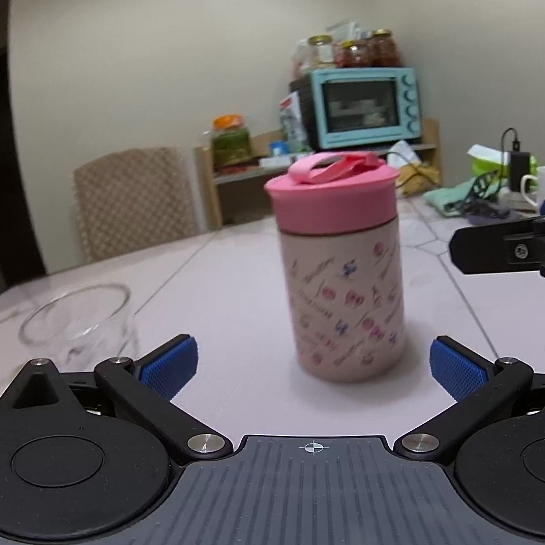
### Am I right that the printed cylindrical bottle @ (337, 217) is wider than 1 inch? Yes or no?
yes

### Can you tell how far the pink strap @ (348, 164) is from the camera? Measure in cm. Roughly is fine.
roughly 24 centimetres

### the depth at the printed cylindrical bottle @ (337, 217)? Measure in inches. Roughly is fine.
roughly 8 inches

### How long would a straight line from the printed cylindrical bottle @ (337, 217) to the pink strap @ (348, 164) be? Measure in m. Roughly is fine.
roughly 0.05 metres

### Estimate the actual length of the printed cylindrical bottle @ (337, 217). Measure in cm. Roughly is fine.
roughly 15 centimetres

